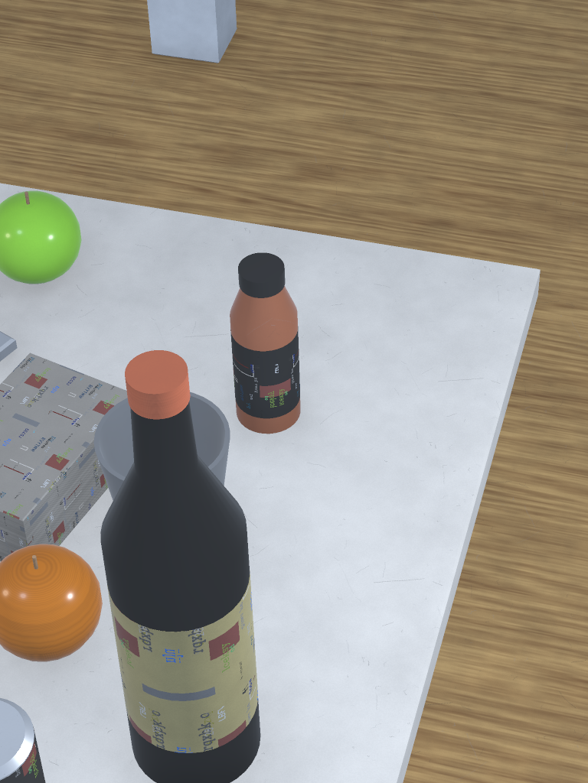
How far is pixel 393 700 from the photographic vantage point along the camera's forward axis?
1098 mm

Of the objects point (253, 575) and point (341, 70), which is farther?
point (341, 70)

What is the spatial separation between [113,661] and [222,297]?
0.34 metres

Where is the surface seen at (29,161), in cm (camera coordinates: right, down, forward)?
(-39.2, -34.1, 272.2)

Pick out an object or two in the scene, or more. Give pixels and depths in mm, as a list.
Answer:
- box [49, 451]: 1176 mm

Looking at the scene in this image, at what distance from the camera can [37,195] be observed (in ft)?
4.43

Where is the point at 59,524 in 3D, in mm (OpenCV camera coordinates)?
(-151, 85, 1180)

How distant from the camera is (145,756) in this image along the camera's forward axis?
1050mm

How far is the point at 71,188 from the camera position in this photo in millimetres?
2674

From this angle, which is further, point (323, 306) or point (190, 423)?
point (323, 306)

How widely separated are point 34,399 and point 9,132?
1634mm

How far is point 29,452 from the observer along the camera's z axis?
3.858 ft

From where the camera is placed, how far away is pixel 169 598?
93.1cm

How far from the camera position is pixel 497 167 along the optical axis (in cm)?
268.3

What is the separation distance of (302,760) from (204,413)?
22.8 cm

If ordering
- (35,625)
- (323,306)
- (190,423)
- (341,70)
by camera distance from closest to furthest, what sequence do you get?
(190,423) < (35,625) < (323,306) < (341,70)

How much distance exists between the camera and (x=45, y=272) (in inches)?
52.94

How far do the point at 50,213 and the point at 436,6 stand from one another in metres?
1.77
